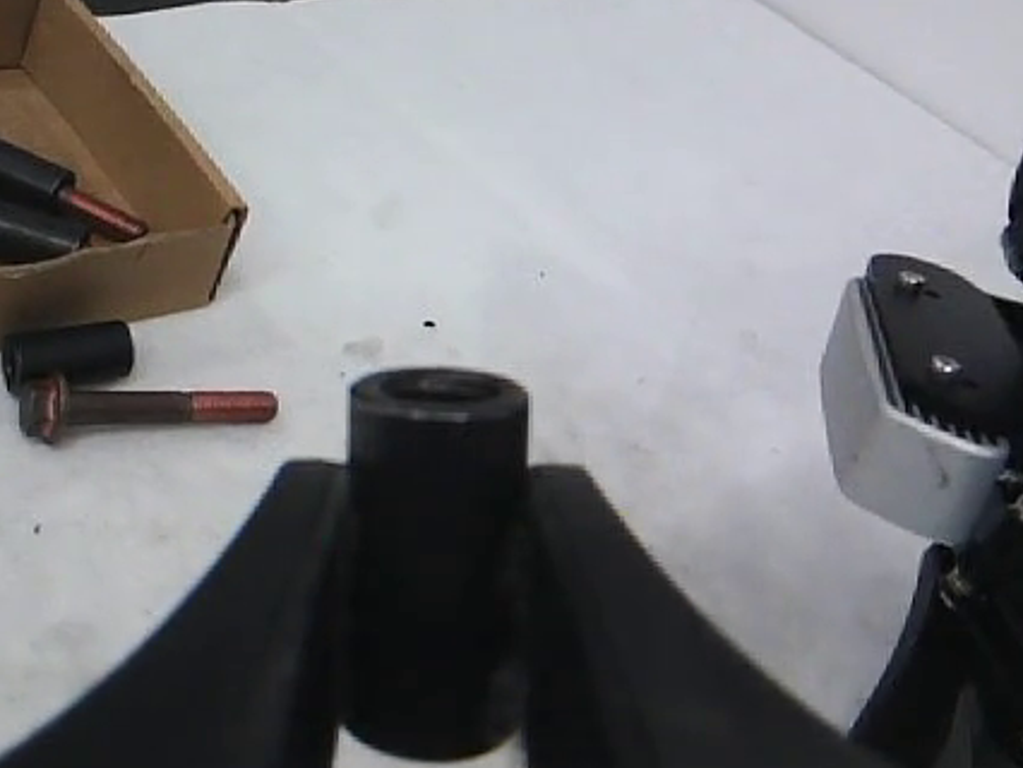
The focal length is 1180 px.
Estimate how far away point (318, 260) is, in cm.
44.0
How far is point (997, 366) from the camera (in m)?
0.232
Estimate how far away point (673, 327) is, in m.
0.474
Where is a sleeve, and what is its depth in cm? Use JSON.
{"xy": [438, 430], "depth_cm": 10.6}
